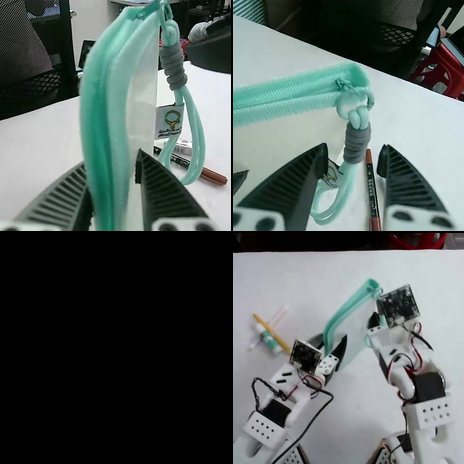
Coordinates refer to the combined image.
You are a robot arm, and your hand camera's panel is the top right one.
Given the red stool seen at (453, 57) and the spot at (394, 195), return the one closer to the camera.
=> spot at (394, 195)
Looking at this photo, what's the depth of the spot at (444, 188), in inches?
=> 13.3
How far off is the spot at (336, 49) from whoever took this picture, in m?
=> 0.742
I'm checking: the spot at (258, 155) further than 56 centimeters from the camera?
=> no
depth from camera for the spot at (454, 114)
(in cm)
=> 42.8
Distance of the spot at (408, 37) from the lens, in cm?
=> 64.8
